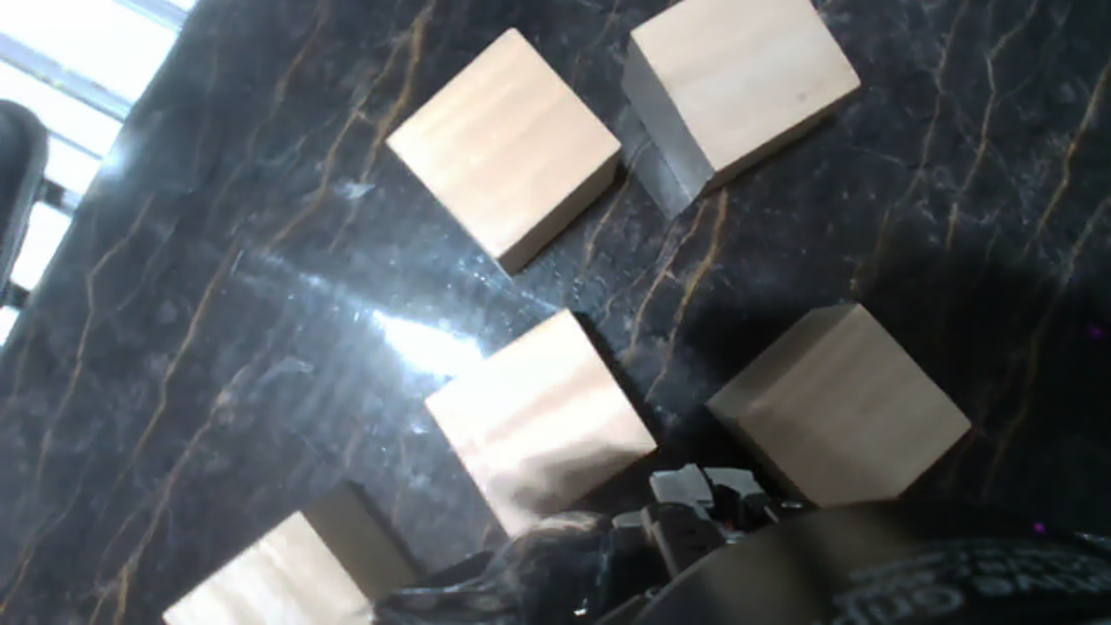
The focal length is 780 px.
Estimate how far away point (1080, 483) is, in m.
0.333
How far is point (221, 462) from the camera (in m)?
0.326
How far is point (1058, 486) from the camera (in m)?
0.333
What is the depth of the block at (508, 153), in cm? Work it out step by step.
Physical span ≈ 6.0 cm
Edges: (448, 208), (573, 94)
Span in the image = sqrt((573 - 448)^2 + (208 - 94)^2) = 169 px
Depth = focal length * physical span / span in the image = 780 * 6.0 / 169 = 27.7 cm
